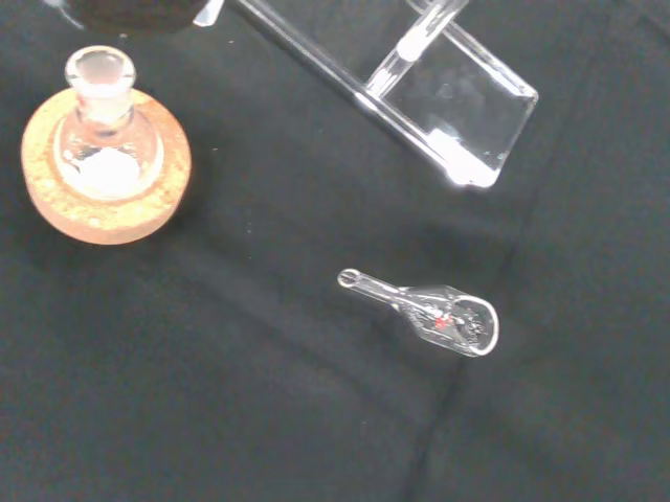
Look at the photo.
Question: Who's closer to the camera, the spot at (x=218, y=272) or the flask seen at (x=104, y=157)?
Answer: flask seen at (x=104, y=157)

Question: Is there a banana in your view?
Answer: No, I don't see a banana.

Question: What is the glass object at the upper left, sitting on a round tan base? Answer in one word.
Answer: Flask

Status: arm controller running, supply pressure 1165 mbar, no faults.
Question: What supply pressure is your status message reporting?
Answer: The reported supply pressure is 1165 mbar.

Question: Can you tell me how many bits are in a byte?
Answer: A byte normally has eight bits.

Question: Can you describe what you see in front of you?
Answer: I see clear glassware on a dark cloth, including a flask on a round cork base and a small one lying on its side, with a clear plastic structure near the top.

